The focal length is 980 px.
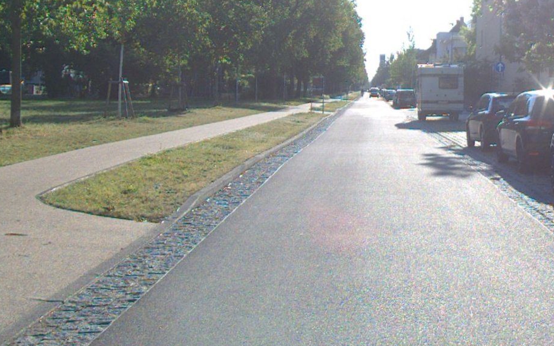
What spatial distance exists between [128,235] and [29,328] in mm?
3676

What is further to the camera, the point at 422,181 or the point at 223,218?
the point at 422,181

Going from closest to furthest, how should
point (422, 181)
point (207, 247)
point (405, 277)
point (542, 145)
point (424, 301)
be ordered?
point (424, 301)
point (405, 277)
point (207, 247)
point (422, 181)
point (542, 145)

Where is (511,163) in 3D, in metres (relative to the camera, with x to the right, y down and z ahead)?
(4.82, -0.17, 19.82)

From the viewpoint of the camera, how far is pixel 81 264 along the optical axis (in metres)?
8.90

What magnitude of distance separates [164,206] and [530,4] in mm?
20815

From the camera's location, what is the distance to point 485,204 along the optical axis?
1288 cm

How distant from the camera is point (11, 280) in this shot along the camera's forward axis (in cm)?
813

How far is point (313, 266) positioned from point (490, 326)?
2.60 m

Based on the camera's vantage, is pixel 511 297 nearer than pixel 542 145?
Yes

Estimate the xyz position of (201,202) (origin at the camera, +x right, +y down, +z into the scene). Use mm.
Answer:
(-979, 370, 13217)

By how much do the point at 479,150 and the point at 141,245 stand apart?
15676 millimetres

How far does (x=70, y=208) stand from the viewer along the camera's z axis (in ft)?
39.6

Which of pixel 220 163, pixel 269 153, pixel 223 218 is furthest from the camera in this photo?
pixel 269 153

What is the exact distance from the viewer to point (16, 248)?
9.51m

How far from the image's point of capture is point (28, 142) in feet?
68.9

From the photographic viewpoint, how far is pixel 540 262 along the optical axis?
341 inches

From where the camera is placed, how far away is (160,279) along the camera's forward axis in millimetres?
8309

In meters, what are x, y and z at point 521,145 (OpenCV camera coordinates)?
(4.59, -0.47, 18.08)

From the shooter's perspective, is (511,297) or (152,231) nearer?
(511,297)

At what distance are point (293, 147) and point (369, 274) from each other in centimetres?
1754

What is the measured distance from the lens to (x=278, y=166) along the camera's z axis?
18875mm

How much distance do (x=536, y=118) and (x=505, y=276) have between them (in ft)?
31.7
